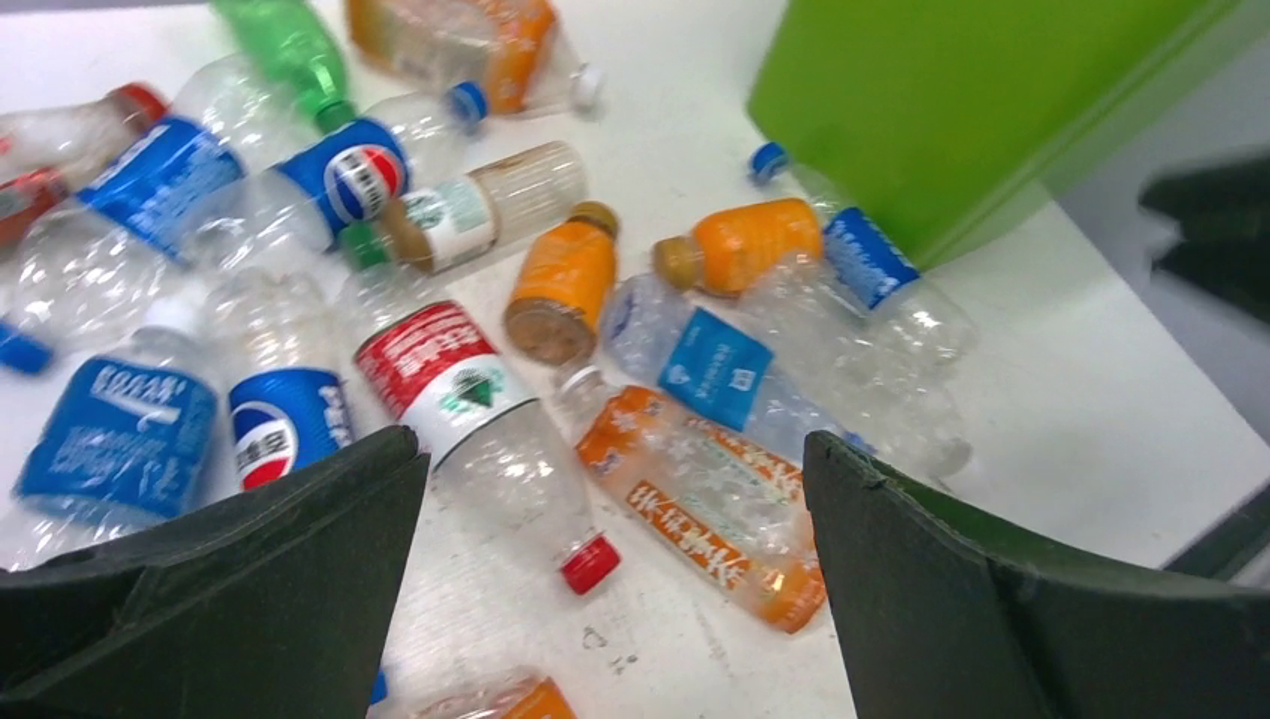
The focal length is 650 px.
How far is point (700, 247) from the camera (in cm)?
46.1
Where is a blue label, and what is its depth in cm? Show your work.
Position in the image: (716, 367)
Edge pixels: (676, 348), (756, 391)
Apparent size = √((756 − 676)² + (391 − 348)²) = 91 px
Actual size ≈ 5.9 cm
Distance = focal length × actual size / apparent size = 650 × 5.9 / 91 = 42.1 cm
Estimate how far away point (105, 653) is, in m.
0.060
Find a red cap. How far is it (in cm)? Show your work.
Position in the image: (596, 557)
Edge pixels: (569, 583), (611, 545)
Apparent size = √((611 − 569)² + (583 − 545)²) = 57 px
Actual size ≈ 2.9 cm
Distance = focal length × actual size / apparent size = 650 × 2.9 / 57 = 33.1 cm
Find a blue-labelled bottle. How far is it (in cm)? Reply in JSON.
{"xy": [113, 472], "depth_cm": 28.9}
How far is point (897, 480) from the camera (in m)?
0.110
